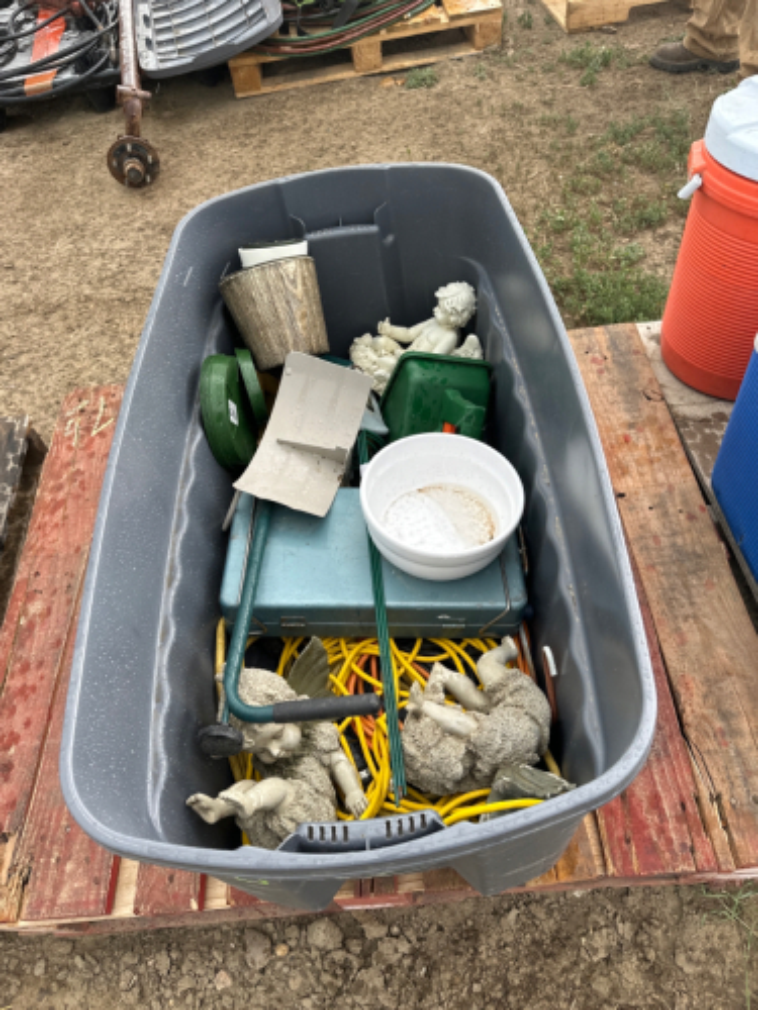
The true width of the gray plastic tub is 644 mm.
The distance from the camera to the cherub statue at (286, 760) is 1024 mm.
